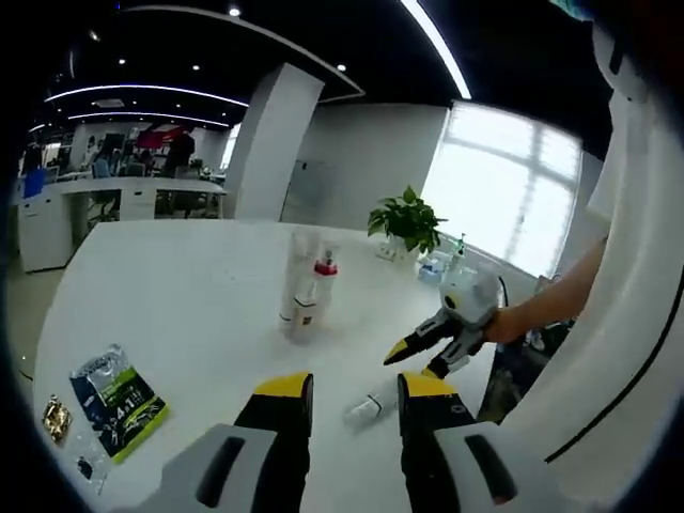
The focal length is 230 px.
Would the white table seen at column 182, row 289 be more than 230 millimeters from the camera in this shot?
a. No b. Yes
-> b
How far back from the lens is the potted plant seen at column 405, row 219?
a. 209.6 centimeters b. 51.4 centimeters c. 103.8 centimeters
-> c
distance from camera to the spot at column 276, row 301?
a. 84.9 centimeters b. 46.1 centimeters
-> b
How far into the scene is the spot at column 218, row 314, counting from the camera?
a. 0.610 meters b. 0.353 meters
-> b
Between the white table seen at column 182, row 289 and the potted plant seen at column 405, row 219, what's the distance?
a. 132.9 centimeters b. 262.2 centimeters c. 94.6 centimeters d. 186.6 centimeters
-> c
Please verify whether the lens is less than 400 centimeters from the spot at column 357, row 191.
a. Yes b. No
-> a
